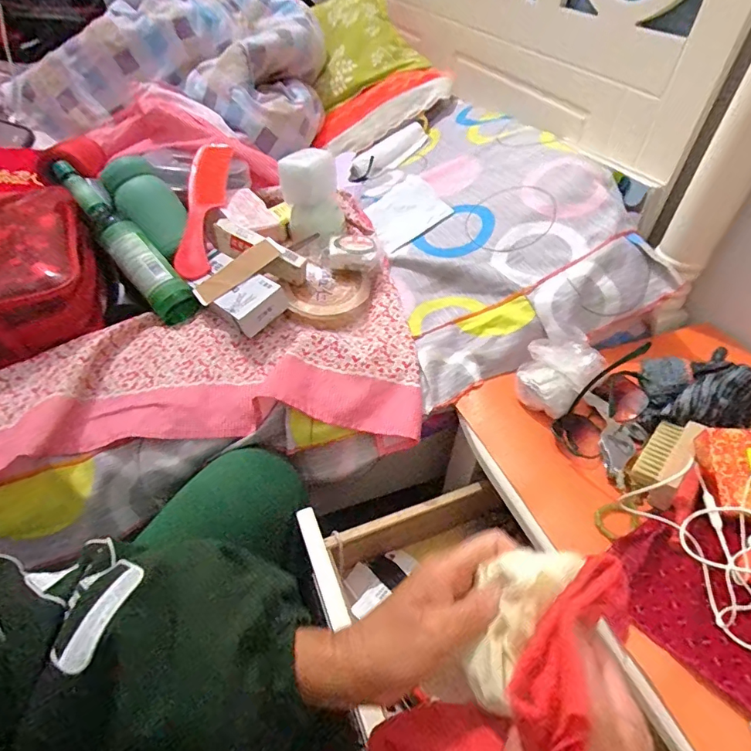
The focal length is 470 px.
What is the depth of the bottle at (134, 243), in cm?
56.1
